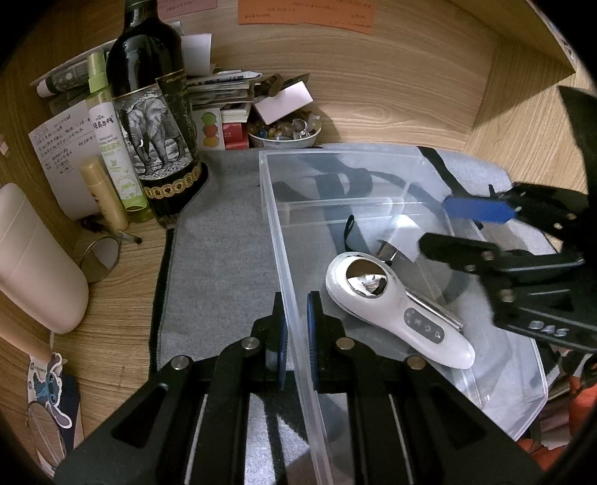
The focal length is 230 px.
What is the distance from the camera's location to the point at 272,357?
0.07 m

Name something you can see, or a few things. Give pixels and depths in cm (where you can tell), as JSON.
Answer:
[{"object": "clear plastic bin", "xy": [336, 164]}, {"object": "dark glass bottle", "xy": [153, 127]}, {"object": "grey felt mat", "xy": [220, 269], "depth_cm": 19.1}, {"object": "green spray bottle", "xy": [112, 149], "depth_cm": 16.0}]

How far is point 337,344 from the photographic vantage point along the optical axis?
0.250 ft

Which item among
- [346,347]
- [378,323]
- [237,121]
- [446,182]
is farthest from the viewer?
[446,182]

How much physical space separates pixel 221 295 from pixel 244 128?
0.637 feet

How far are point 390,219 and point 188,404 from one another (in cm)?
24.5

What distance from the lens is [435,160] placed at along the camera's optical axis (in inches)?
13.70

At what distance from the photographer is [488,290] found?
7.7 centimetres

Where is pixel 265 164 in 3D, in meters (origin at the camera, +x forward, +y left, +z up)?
(0.163, 0.026, 0.057)

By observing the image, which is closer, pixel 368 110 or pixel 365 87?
pixel 365 87

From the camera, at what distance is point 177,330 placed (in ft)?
0.50

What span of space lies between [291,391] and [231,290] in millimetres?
93

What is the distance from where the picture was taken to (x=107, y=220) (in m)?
0.21

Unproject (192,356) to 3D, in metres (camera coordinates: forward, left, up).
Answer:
(0.142, 0.080, -0.086)

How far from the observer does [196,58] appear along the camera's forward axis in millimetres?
156

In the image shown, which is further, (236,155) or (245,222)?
(236,155)

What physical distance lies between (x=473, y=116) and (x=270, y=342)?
2.004ft

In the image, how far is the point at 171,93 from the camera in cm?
13.2
